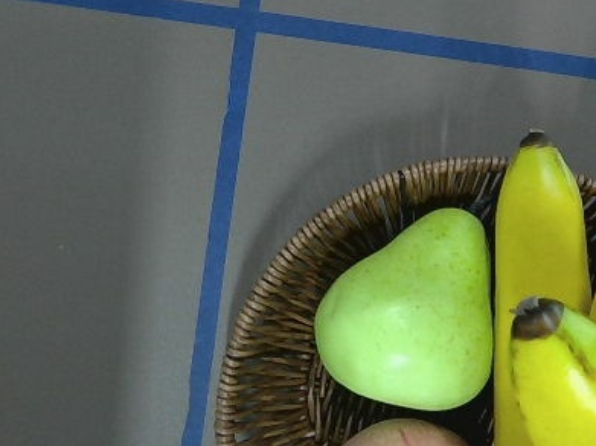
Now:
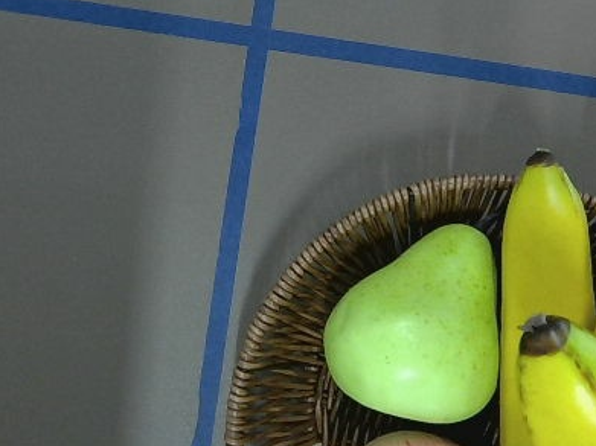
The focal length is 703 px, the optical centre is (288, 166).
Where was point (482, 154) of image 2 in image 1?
[476, 137]
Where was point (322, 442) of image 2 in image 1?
[315, 430]
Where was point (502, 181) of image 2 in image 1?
[495, 164]
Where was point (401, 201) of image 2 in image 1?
[392, 185]
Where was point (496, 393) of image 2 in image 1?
[490, 379]
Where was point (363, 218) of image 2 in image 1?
[354, 202]
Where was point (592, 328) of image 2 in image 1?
[586, 311]
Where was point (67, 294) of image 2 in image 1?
[55, 283]
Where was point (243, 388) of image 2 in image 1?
[232, 377]
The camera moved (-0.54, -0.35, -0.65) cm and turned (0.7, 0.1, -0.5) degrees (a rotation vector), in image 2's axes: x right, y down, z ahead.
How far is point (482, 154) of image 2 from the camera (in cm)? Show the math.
Same point in image 1: (476, 137)
Lens distortion: small
Corrected for the turn = (476, 137) rotated by (-0.7, -0.1, 0.5) degrees = (475, 147)
Disparity in x = 475 − 482 = -7 px, too small to triangulate
Depth by eye ≈ 35.5 cm
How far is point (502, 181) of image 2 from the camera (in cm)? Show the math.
Same point in image 1: (495, 164)
Lens distortion: small
Corrected for the turn = (495, 164) rotated by (-0.7, -0.1, 0.5) degrees = (494, 174)
Disparity in x = 494 − 502 = -8 px, too small to triangulate
Depth by eye ≈ 31.3 cm
